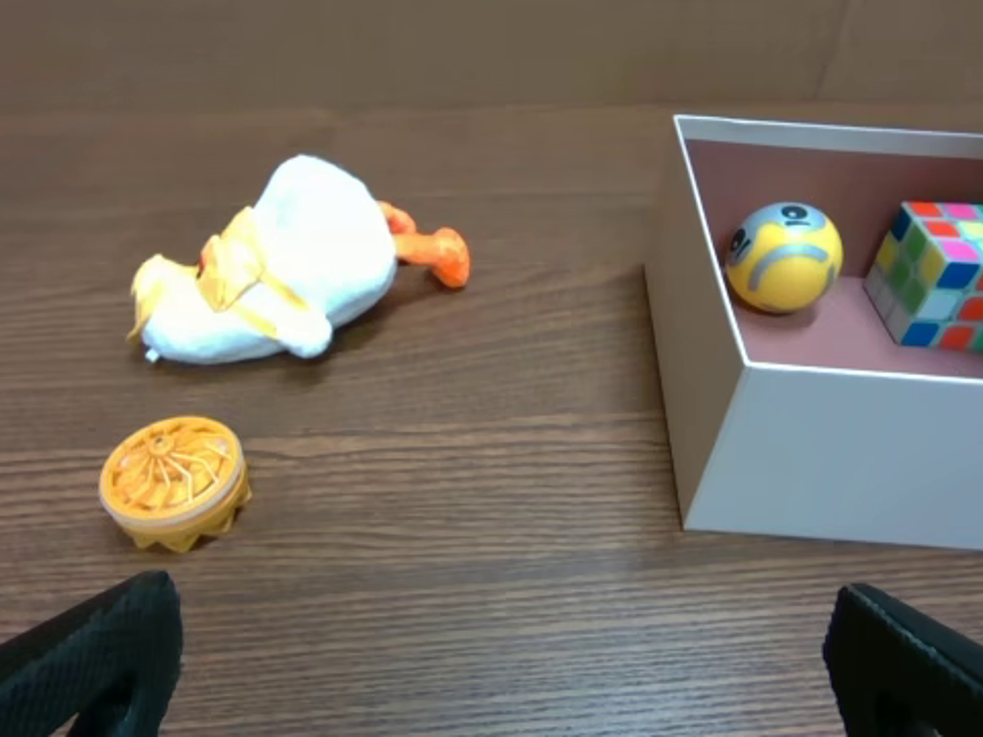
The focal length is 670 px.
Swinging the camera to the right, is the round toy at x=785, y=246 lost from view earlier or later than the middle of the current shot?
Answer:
later
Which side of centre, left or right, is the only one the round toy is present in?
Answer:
right
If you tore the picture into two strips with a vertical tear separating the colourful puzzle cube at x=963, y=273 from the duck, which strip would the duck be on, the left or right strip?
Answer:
left
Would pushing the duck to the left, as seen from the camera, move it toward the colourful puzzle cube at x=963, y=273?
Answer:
no
